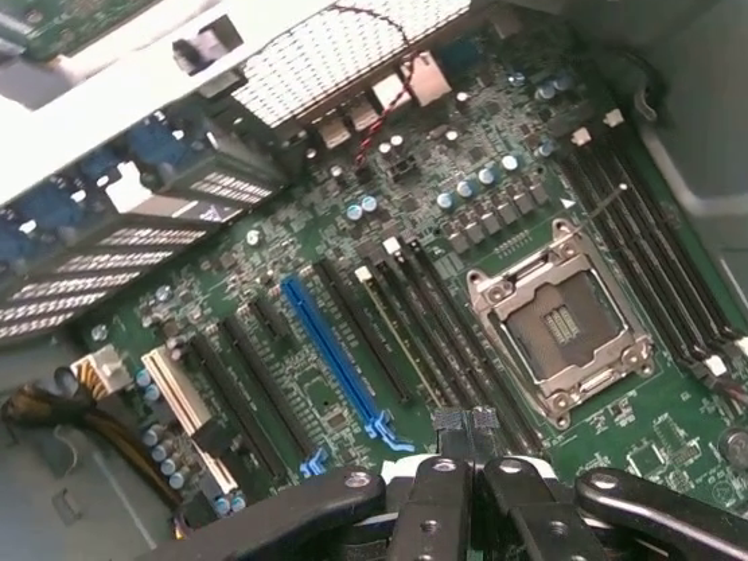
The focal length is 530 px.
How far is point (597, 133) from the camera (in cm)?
28.0
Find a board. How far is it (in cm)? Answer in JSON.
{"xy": [655, 425], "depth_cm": 29.9}
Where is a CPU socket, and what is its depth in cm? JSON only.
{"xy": [557, 315], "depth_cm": 29.6}
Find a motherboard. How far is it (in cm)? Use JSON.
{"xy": [506, 258], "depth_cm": 29.6}
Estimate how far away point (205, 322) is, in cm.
29.3
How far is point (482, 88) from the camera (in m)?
0.296
